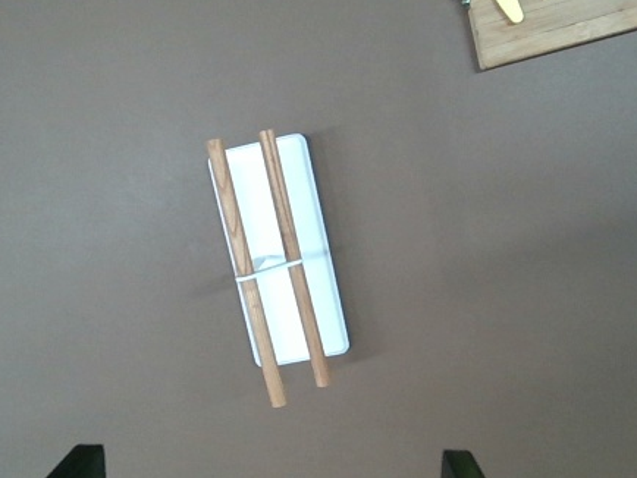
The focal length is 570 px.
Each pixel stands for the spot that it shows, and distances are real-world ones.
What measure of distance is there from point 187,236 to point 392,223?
0.222 meters

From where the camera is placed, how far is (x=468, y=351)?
2.022 ft

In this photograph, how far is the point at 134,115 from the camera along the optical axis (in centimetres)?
60.7

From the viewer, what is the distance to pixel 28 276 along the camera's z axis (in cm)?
63.0

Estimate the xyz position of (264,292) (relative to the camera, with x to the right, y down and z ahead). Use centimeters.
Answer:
(-5.7, 5.7, 59.9)

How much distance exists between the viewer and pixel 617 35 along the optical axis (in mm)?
575

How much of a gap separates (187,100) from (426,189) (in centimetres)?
26.8

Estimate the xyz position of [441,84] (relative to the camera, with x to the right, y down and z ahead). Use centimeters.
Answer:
(12.5, -15.7, 58.9)

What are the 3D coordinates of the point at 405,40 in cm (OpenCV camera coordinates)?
(8.8, -20.1, 58.7)

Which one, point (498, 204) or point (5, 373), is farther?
point (5, 373)

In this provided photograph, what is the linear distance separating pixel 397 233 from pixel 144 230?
0.273 meters

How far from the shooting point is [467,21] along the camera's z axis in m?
0.582

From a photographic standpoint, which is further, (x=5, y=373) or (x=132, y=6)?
(x=5, y=373)

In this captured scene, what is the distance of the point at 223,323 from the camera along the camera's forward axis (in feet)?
2.052

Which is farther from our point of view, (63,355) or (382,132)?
(63,355)

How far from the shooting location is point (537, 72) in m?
0.584

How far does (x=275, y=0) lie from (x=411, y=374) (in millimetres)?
420

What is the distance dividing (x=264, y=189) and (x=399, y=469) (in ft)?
1.146

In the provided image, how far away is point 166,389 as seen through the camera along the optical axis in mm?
636

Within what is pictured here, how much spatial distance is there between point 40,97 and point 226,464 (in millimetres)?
456

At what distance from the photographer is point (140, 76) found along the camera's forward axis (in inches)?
23.71
